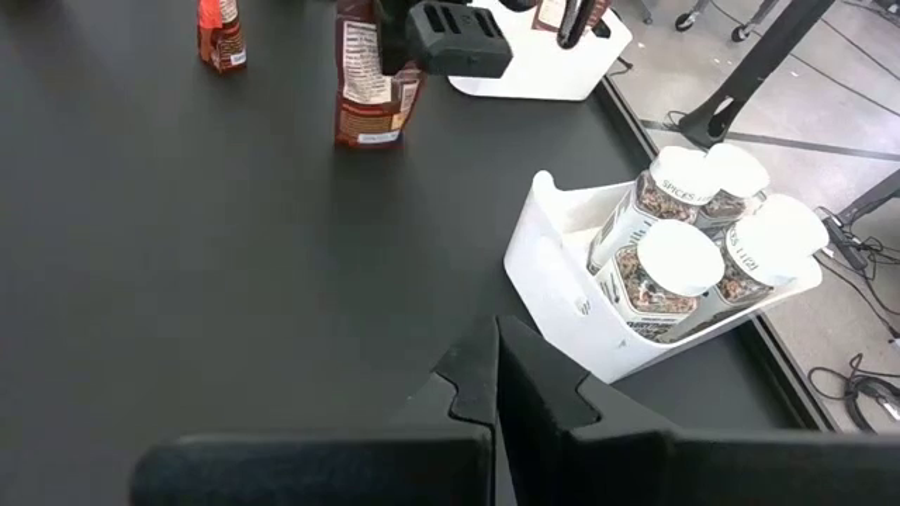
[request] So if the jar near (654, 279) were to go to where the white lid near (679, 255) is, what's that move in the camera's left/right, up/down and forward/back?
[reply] Right: 1.5 centimeters, up: 1.3 centimeters and forward: 0.3 centimeters.
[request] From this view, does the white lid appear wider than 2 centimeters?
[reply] Yes.
